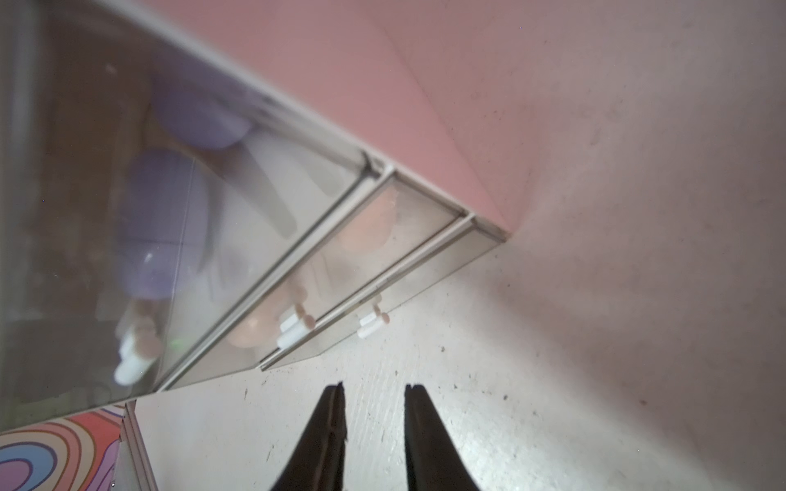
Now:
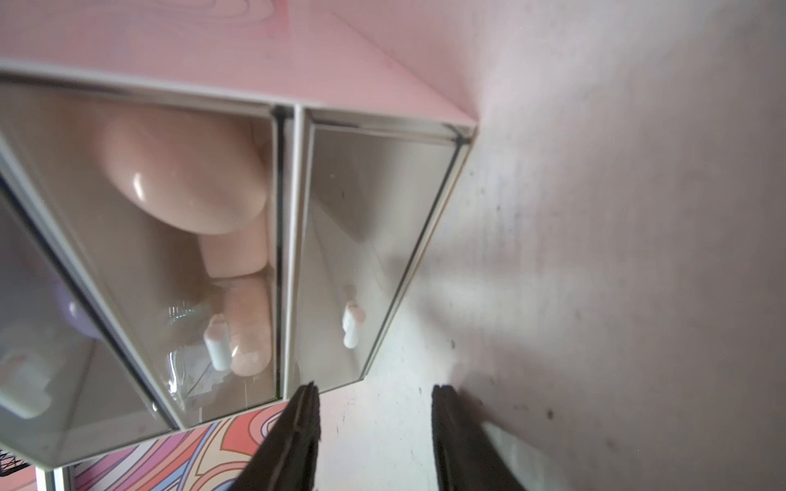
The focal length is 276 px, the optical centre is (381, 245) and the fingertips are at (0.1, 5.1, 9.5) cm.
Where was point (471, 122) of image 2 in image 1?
[507, 228]
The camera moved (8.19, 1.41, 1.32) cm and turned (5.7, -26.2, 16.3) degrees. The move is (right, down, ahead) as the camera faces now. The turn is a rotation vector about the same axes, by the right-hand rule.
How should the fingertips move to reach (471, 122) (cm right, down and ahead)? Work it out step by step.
Match in image 1: (507, 228)
Lens distortion: small
Without the rotation = (507, 228) rotated by (-5.7, 26.2, -16.3) degrees = (701, 182)
Parallax in x = 701 − 471 = 230 px
Pixels from centre = 701 − 381 = 320 px
Depth = (focal length × move right − pixels from centre × move ahead) / parallax = (276 × 8.19 − 320 × 1.32) / 230 = (2260.44 − 422.4) / 230 = 1838.04 / 230 = 8.0 cm
Right of the camera ≈ 2.6 cm
Down from the camera ≈ -3.3 cm
Offset = (right, down, depth) − fingertips = (2.6, -3.3, 8.0) − (0.1, 5.1, 9.5) = (2.5, -8.4, -1.5) cm
Between the fingers? no
